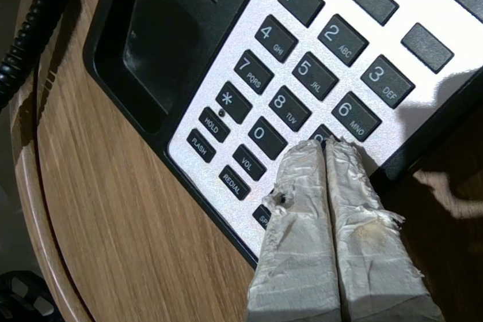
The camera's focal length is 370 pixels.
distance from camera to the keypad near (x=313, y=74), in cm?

Estimated at 12.0 cm.

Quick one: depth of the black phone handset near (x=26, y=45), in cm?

The depth is 21.3 cm.

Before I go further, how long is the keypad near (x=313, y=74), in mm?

My estimate is 14 mm.

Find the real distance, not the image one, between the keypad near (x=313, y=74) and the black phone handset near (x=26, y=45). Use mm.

About 189 mm.

